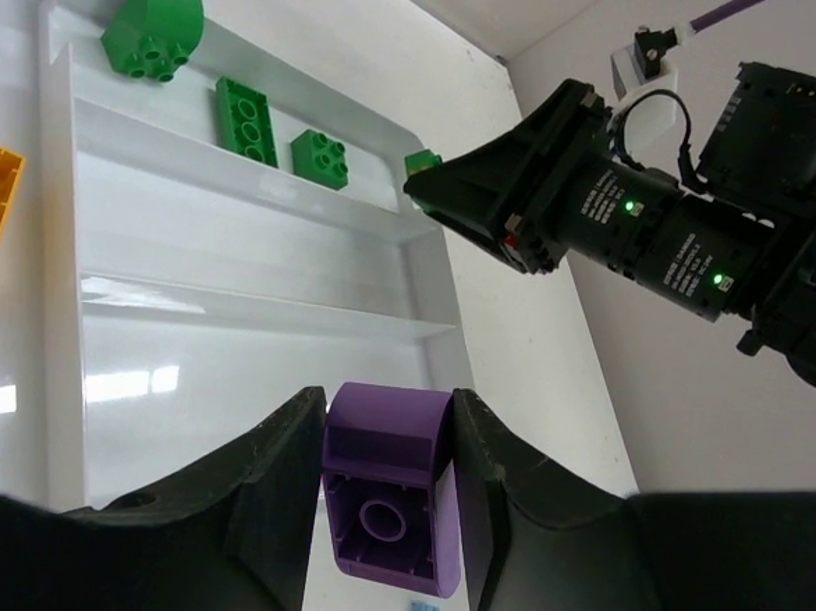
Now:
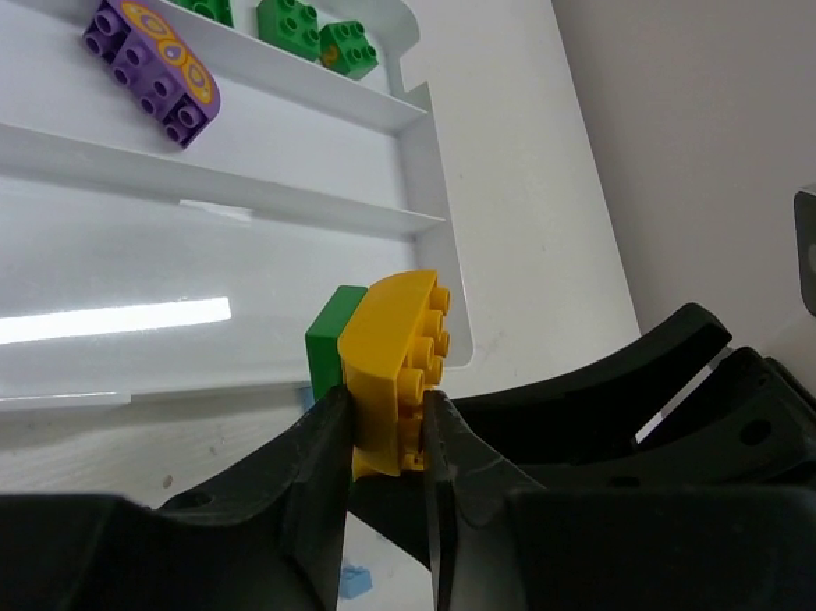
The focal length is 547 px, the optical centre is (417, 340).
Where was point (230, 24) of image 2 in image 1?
[275, 164]
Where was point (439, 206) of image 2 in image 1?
[449, 313]
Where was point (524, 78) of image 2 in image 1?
hidden
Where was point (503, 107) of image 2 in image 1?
hidden
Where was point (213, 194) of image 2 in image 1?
[258, 315]
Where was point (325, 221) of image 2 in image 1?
[348, 332]
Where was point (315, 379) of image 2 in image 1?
moved
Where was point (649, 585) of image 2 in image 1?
on the gripper
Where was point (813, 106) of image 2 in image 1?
hidden
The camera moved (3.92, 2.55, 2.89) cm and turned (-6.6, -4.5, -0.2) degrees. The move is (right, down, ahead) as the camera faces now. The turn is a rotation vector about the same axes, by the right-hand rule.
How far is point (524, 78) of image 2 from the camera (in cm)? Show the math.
In image 1: hidden, so can't triangulate
Depth by eye ≈ 57.4 cm
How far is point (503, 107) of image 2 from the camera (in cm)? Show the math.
In image 1: hidden, so can't triangulate
Depth by eye ≈ 52.9 cm
